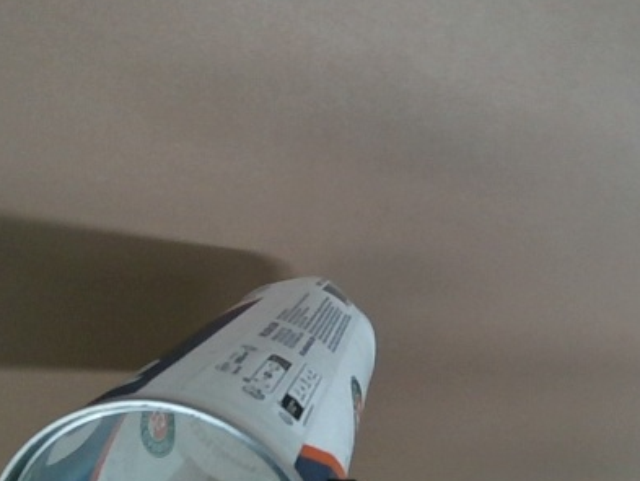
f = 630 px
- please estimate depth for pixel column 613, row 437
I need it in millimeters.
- About 538 mm
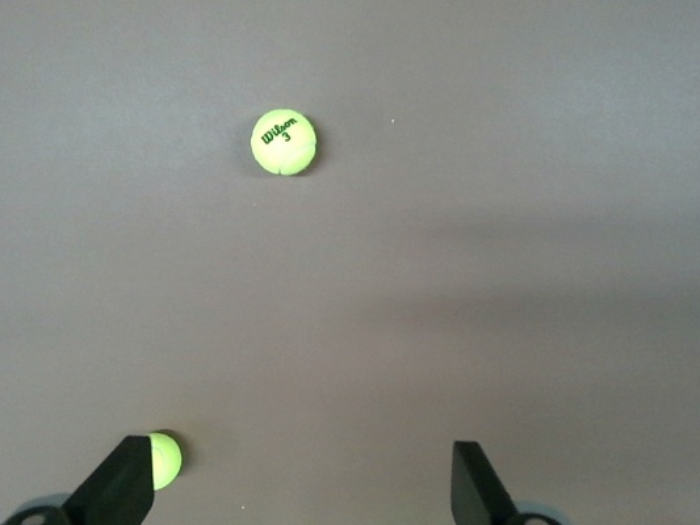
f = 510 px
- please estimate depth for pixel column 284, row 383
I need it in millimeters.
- About 630 mm
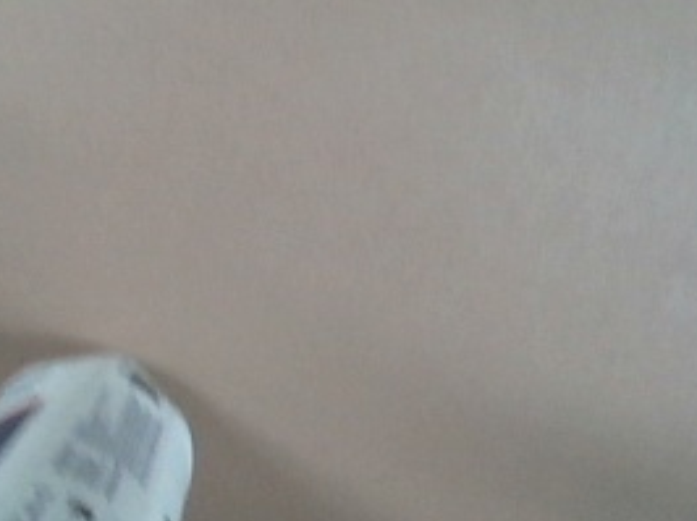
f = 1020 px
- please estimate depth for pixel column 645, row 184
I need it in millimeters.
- About 381 mm
